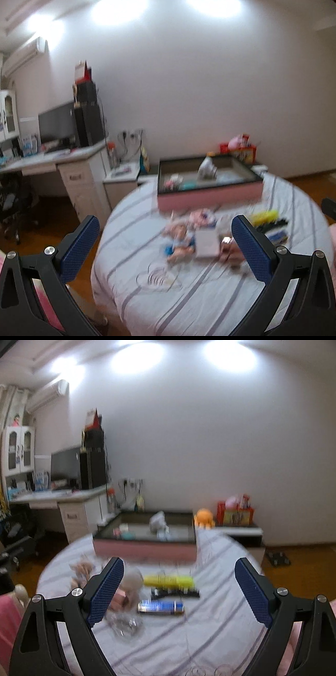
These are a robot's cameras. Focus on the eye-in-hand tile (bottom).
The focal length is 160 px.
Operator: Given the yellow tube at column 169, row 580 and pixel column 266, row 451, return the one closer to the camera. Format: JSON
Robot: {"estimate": "yellow tube at column 169, row 580"}
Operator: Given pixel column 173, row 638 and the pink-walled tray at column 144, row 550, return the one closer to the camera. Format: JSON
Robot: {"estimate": "pixel column 173, row 638"}
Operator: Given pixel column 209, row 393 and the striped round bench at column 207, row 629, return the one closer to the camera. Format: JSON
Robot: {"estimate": "striped round bench at column 207, row 629"}
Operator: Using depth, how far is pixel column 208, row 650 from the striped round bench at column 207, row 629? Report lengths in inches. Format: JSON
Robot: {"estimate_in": 1.6}
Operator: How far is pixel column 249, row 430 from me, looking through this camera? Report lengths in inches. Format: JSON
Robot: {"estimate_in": 51.1}
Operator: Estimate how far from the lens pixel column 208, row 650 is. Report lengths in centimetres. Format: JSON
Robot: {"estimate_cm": 14.7}
